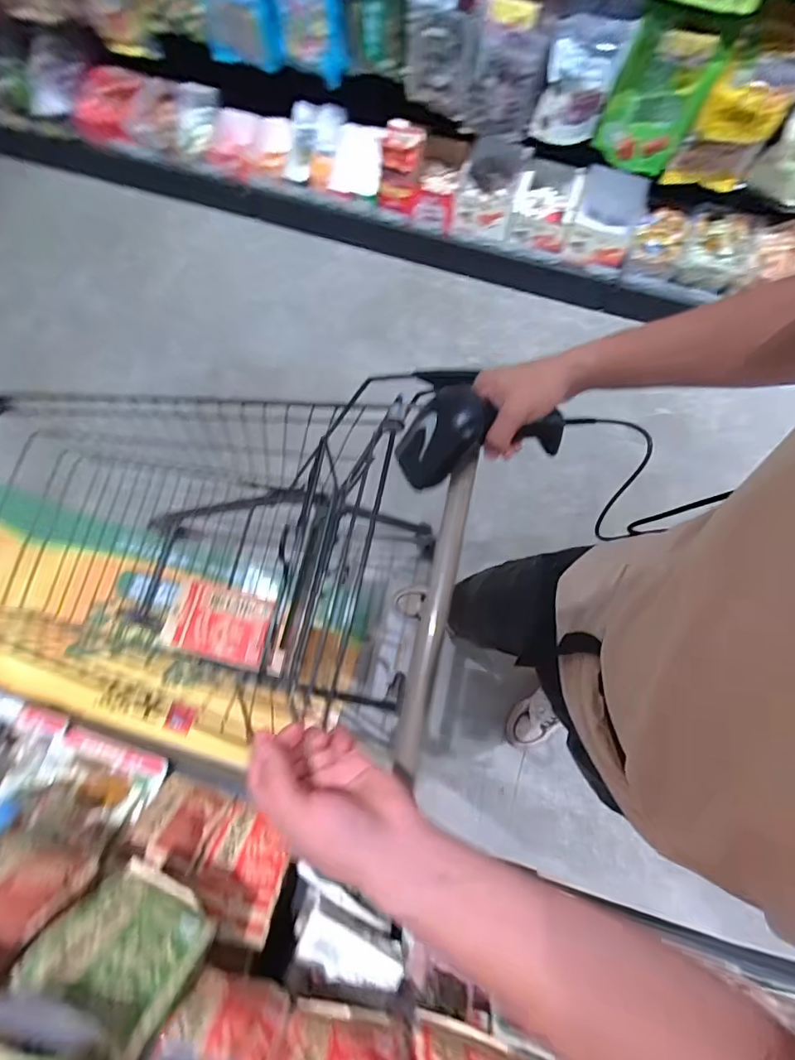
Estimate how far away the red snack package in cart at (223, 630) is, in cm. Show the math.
Edge pixels: (171, 609), (266, 640)
Physical size ≈ 18.9 cm
Apparent size = √((266 - 171)² + (640 - 609)²) = 100 px
Focal length ≈ 480 px
Distance from the camera = focal length × physical size / apparent size = 480 × 18.9 / 100 = 90.7 cm
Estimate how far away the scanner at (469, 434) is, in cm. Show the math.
Edge pixels: (395, 460), (561, 416)
Physical size ≈ 16.8 cm
Apparent size = √((561 - 395)² + (460 - 416)²) = 172 px
Distance from the camera = focal length × physical size / apparent size = 480 × 16.8 / 172 = 46.9 cm
